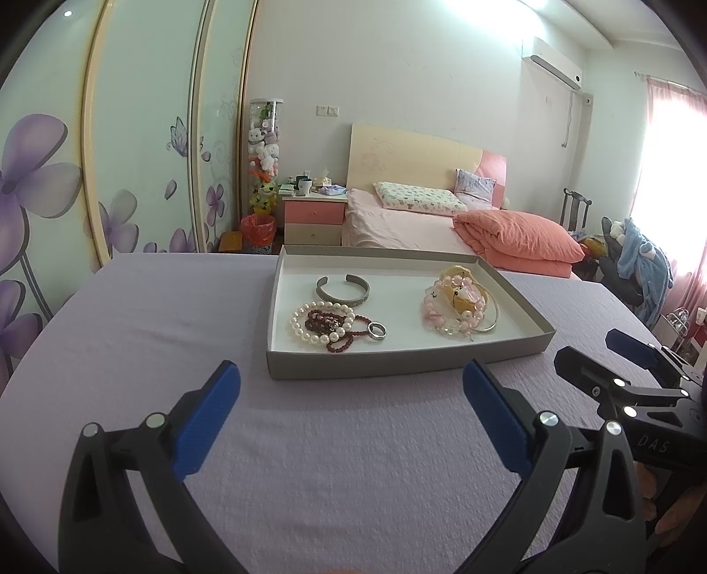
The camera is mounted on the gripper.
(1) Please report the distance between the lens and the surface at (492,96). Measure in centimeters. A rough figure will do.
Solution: 178cm.
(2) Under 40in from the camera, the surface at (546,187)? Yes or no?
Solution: No.
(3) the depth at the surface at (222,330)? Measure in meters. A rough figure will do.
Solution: 0.26m.
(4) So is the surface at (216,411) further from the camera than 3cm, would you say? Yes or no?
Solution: Yes.
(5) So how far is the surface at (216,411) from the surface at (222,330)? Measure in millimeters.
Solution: 212mm.
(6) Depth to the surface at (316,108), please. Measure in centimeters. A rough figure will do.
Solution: 178cm.
